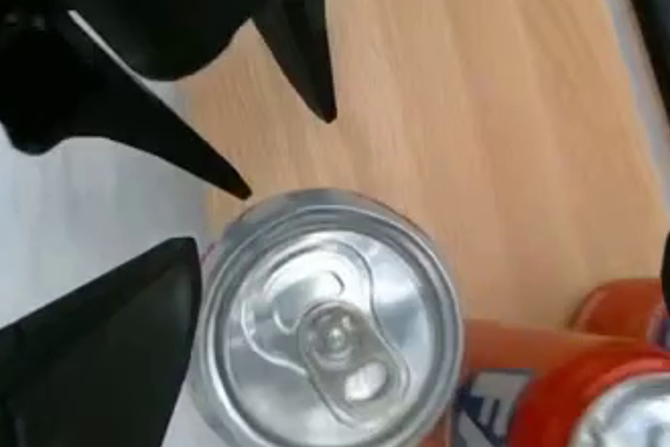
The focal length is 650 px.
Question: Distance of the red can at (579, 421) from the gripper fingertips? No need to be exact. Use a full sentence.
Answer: The distance from the fingertips to the red can at (579, 421) is 7 cm.

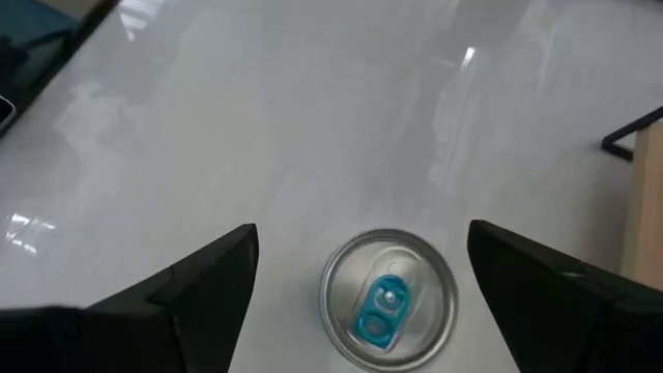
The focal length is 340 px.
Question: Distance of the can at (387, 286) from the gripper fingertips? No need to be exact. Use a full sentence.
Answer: The distance from the fingertips to the can at (387, 286) is 3 cm.

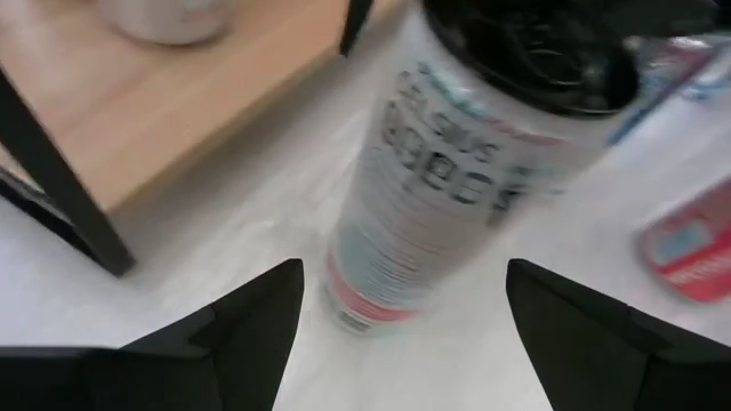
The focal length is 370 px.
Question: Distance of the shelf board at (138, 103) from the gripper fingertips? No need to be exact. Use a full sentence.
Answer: The distance from the fingertips to the shelf board at (138, 103) is 16 cm.

